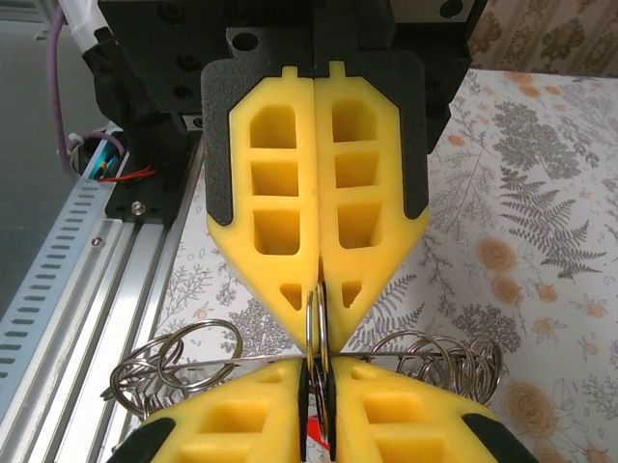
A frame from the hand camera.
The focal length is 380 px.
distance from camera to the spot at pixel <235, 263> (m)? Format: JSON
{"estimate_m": 0.085}
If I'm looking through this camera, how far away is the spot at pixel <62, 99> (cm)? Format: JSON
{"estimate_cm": 49.7}
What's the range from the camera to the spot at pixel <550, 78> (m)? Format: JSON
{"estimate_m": 0.592}
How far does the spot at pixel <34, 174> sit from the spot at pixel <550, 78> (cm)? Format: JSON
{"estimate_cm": 73.5}
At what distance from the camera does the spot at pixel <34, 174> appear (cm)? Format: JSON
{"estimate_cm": 41.8}
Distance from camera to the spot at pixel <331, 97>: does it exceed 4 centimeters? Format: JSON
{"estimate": true}
